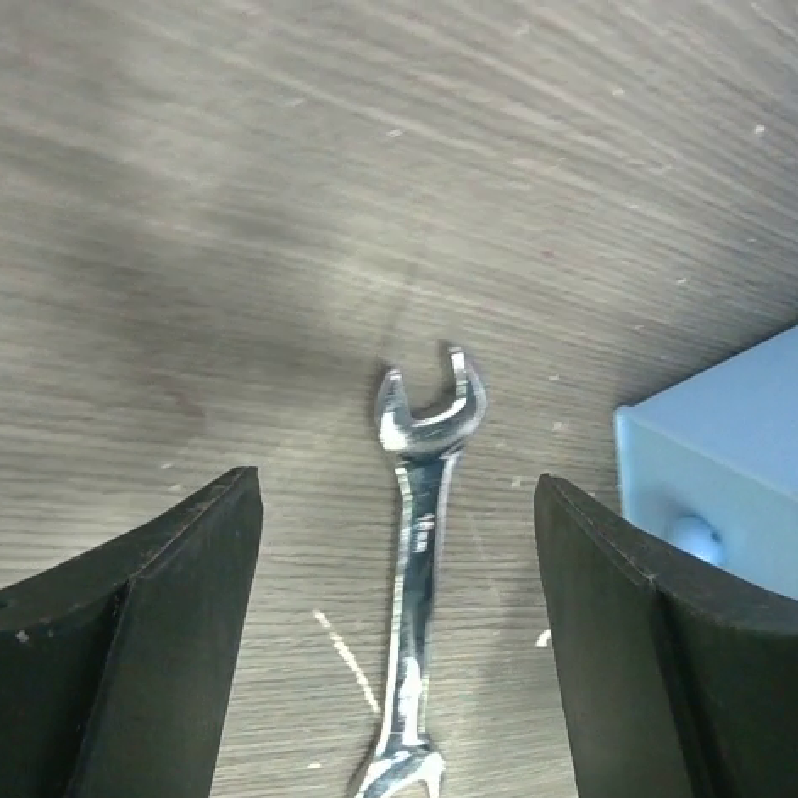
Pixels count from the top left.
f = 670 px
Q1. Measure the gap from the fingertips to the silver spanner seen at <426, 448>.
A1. ~44 millimeters

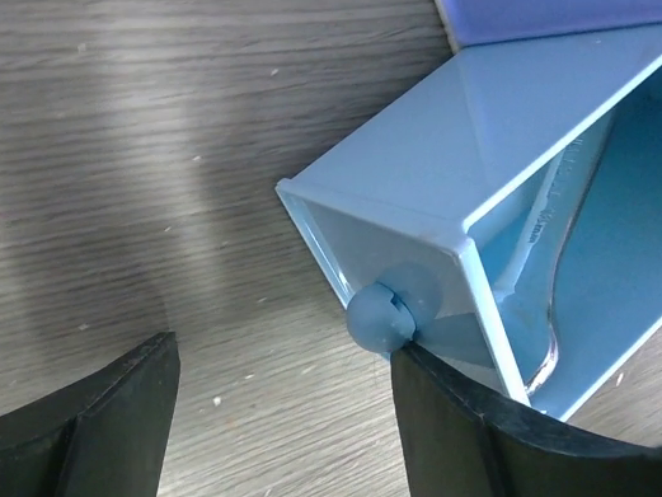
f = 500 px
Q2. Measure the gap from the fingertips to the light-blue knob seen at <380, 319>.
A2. ~33 millimeters

